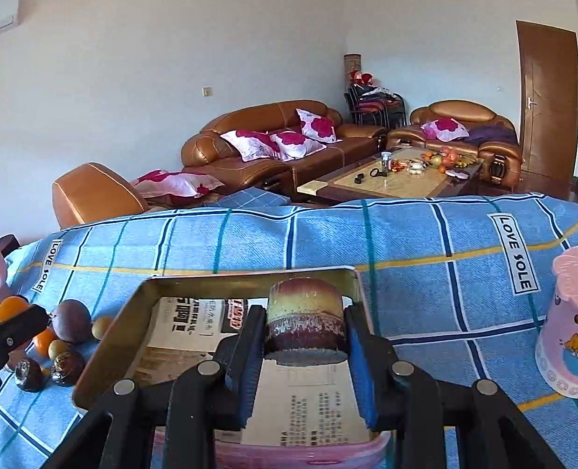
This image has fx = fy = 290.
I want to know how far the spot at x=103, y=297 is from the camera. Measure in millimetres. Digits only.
291
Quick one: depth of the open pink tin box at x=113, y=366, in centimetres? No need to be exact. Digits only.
18
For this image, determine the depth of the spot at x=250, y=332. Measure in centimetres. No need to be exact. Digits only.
10
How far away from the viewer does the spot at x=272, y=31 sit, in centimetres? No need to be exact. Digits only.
272
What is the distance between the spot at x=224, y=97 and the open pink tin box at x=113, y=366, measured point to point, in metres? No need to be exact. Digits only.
2.84
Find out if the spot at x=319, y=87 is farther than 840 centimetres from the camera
No.
